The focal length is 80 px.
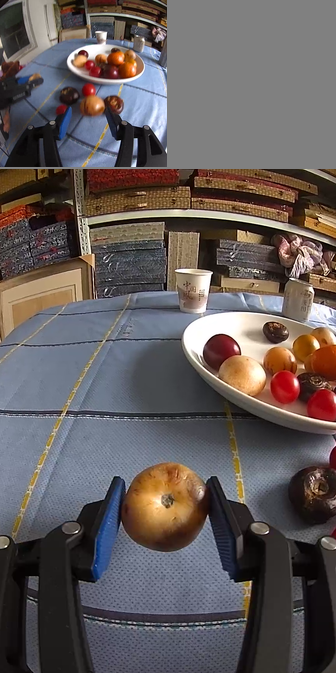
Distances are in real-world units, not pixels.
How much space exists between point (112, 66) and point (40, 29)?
4.908ft

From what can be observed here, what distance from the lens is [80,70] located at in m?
0.232

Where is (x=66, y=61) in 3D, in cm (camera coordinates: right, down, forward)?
(-7.3, -9.3, 32.1)

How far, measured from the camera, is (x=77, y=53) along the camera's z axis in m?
0.297

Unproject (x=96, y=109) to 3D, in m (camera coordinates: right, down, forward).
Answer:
(0.019, 0.040, 0.114)

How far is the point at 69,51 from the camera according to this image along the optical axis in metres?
0.408

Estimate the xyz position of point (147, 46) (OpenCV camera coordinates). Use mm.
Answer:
(967, -602, 817)

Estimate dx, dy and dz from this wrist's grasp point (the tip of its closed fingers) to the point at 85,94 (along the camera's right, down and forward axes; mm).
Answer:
(-5, -20, 31)

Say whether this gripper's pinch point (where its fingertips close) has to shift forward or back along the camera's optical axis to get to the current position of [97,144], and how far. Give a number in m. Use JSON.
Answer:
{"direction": "back", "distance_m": 0.027}

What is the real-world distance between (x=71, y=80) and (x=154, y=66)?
1.123 ft

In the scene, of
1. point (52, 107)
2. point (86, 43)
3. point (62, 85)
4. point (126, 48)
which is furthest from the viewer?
point (86, 43)

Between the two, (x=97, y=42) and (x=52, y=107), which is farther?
(x=97, y=42)

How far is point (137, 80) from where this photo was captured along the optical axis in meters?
0.189

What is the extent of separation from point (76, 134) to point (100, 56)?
8.69 inches

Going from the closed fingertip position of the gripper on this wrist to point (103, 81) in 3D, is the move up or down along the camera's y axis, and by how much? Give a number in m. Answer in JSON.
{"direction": "up", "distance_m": 0.048}

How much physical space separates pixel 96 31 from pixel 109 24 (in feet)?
0.839

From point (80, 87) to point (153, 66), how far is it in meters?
0.317

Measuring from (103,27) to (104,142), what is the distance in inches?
55.06

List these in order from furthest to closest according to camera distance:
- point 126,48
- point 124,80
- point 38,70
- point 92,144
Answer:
point 126,48, point 38,70, point 124,80, point 92,144

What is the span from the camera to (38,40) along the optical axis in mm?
1082

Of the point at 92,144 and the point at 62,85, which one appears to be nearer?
the point at 92,144

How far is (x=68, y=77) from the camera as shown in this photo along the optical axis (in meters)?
0.237

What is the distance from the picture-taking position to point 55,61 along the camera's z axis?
1.100 feet

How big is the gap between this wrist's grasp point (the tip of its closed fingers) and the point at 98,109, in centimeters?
1.7

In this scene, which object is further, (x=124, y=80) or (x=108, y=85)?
(x=108, y=85)

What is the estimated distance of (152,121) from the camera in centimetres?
10.1

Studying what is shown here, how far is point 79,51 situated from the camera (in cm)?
27.0
